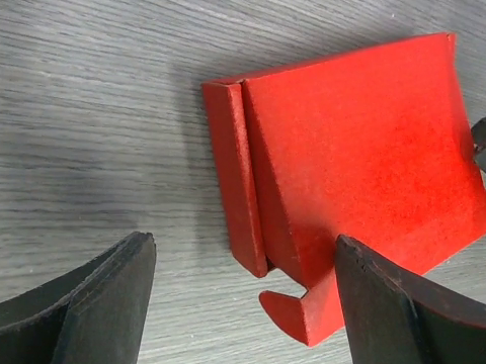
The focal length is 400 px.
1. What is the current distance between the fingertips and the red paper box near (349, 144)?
5.6 centimetres.
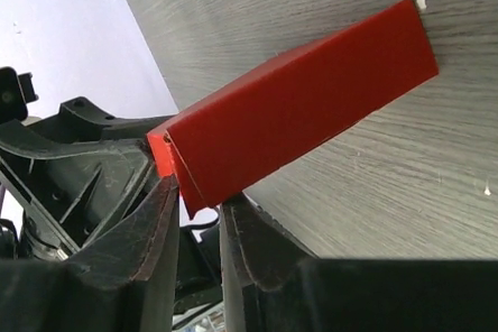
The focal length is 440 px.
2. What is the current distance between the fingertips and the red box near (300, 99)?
4.8 centimetres.
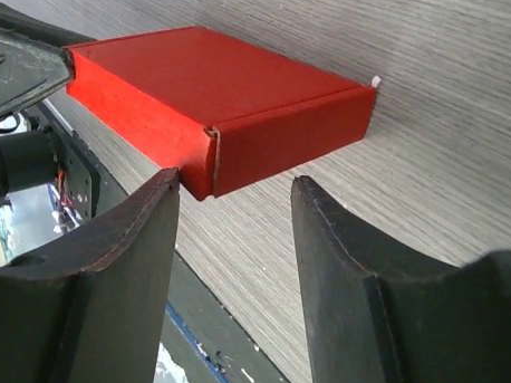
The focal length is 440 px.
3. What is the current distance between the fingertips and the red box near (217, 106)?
2.6 centimetres.
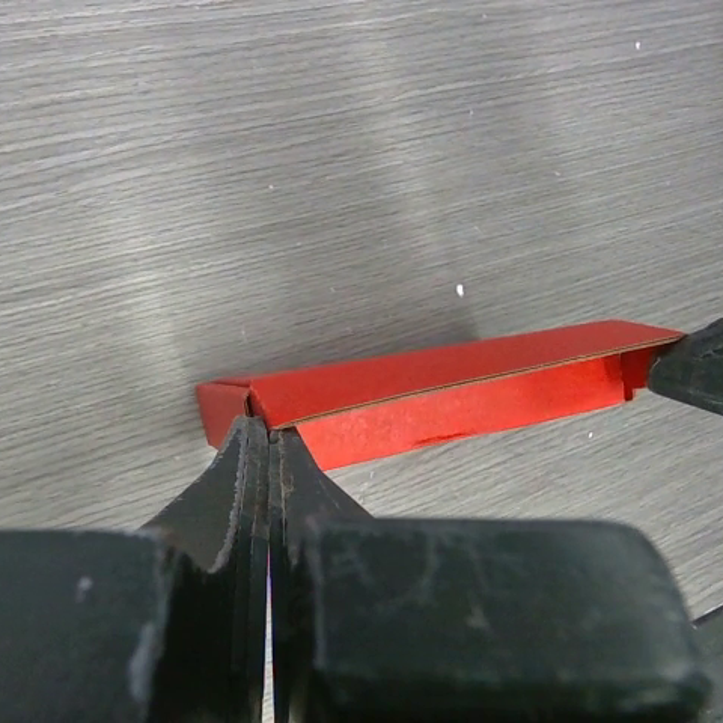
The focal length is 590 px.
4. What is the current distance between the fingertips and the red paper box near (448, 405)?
5.9 centimetres.
